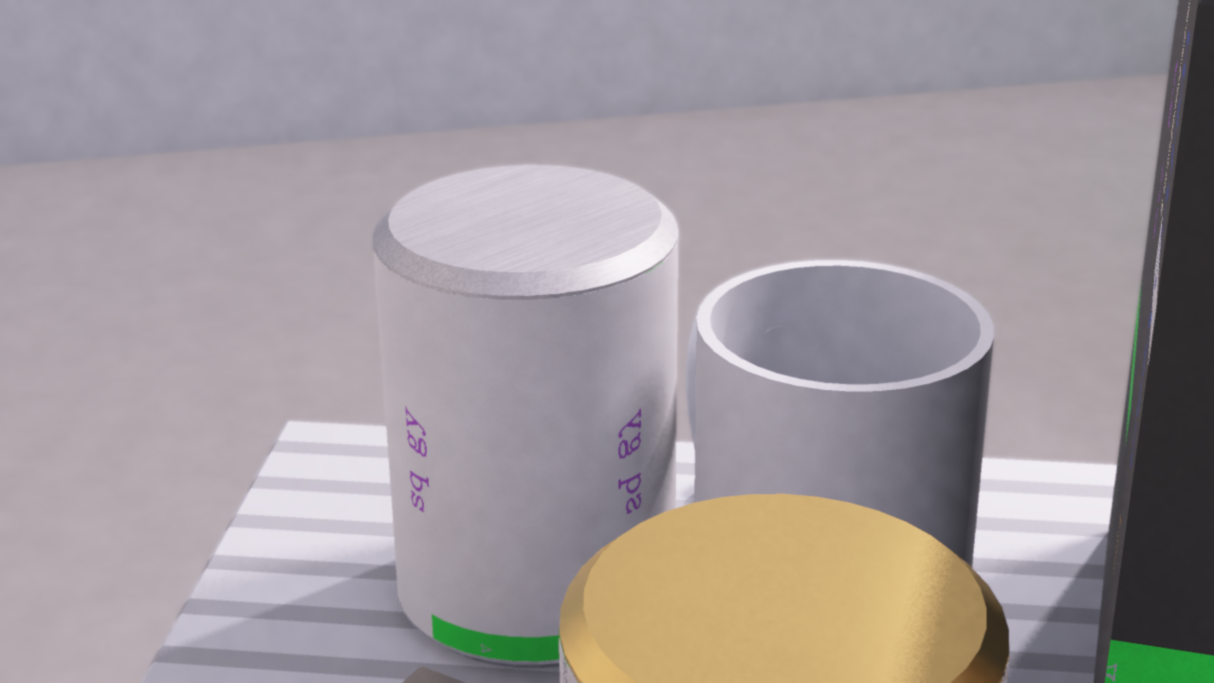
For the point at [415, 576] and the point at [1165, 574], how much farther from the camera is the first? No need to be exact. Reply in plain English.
Along the viewing axis, the point at [415, 576] lies beyond the point at [1165, 574] by 14 cm.
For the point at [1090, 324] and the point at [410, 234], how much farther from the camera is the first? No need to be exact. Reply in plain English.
Along the viewing axis, the point at [1090, 324] lies beyond the point at [410, 234] by 225 cm.
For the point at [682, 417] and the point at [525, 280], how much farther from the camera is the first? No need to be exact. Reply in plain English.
Along the viewing axis, the point at [682, 417] lies beyond the point at [525, 280] by 204 cm.
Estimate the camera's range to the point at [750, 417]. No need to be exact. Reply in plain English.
The point at [750, 417] has a depth from the camera of 41 cm.
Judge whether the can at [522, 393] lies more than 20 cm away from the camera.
Yes
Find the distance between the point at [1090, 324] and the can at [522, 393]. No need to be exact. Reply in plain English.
The Euclidean distance from the point at [1090, 324] to the can at [522, 393] measures 237 cm.
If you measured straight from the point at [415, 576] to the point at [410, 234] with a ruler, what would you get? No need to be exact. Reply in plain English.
In the real scene, the point at [415, 576] and the point at [410, 234] are separated by 9 cm, point to point.
